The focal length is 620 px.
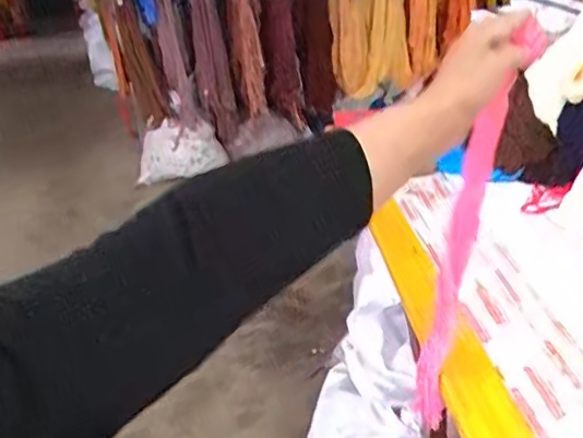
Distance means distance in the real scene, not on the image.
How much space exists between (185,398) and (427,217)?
88.5 cm

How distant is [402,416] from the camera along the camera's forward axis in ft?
3.945

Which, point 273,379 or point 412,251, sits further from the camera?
point 273,379

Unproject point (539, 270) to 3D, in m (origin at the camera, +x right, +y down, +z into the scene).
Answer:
(0.354, 0.073, 0.886)

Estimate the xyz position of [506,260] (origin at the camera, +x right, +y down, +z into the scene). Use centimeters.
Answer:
(31.3, 6.0, 90.5)

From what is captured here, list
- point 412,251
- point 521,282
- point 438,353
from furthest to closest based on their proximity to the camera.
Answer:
point 412,251
point 521,282
point 438,353

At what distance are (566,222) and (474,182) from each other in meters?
0.442

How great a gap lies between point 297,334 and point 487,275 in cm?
96.8

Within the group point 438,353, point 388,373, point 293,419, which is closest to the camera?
point 438,353

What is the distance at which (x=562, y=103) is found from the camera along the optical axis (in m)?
1.150

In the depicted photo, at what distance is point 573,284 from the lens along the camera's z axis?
857 mm

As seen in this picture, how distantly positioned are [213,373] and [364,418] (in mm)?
580

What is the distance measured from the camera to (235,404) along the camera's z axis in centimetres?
162.6

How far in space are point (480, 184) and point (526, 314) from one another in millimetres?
235

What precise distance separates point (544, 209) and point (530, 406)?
493mm

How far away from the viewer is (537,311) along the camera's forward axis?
0.801 m

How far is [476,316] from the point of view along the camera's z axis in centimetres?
80.3

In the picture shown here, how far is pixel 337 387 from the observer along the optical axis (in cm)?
135.8

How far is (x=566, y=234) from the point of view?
3.229ft

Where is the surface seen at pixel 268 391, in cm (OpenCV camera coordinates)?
(-6.2, 45.3, 164.3)

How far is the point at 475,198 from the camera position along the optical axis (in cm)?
66.6

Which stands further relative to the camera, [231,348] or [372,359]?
[231,348]

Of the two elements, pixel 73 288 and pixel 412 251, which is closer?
pixel 73 288
